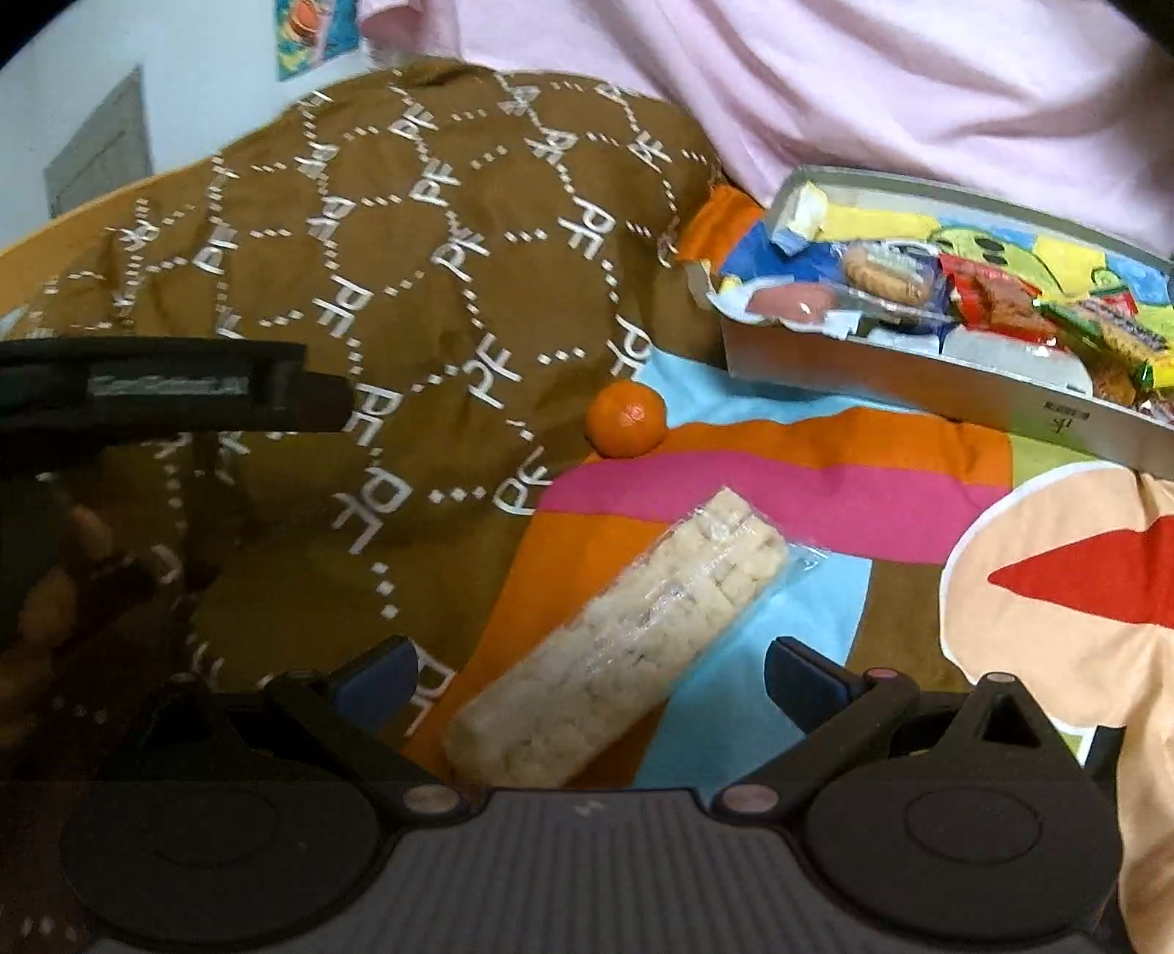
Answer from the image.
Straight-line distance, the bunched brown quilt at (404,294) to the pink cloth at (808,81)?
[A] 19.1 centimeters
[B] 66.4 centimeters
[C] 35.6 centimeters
C
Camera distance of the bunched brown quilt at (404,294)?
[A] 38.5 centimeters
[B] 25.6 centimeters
B
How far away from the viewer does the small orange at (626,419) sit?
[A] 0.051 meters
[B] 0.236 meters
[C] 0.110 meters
B
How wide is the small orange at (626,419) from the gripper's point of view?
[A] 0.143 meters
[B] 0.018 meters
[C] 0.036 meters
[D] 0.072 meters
C
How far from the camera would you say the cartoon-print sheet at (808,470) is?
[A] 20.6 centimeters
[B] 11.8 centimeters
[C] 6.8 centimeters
A
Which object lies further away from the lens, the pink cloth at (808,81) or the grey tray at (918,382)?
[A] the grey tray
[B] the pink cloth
B
